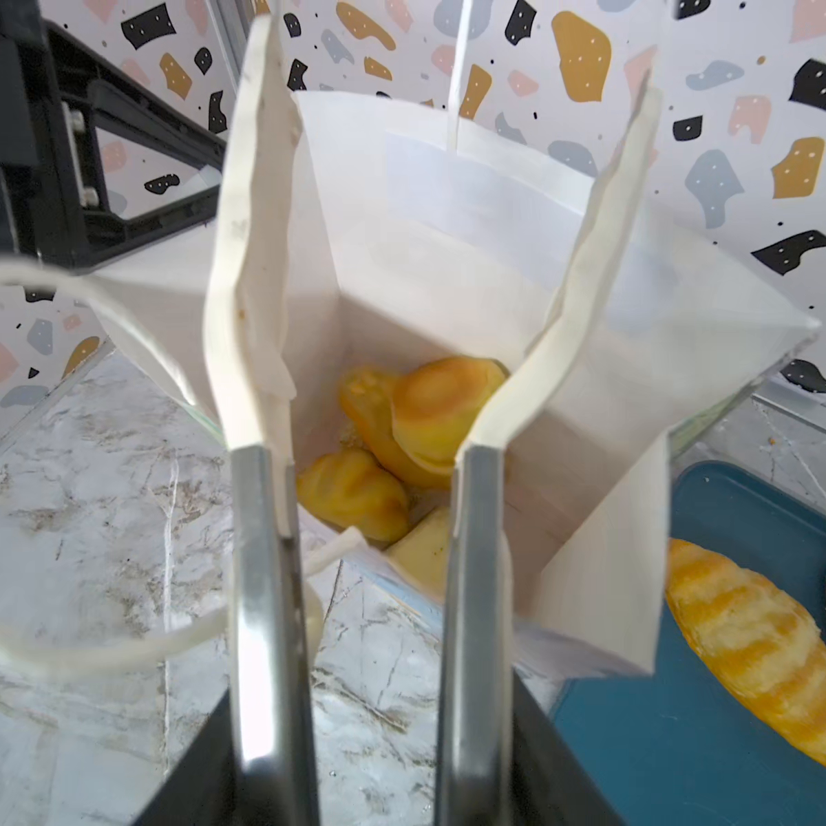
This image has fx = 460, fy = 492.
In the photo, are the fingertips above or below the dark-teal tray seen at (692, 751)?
above

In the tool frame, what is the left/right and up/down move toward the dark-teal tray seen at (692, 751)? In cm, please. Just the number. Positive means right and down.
20.3, 22.7

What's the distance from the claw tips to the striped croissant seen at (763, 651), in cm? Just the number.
30.7

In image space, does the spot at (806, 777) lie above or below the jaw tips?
below

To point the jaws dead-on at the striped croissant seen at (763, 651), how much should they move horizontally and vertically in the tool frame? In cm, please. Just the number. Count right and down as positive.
23.3, 15.8

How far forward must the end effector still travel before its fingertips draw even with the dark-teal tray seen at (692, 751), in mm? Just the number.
108

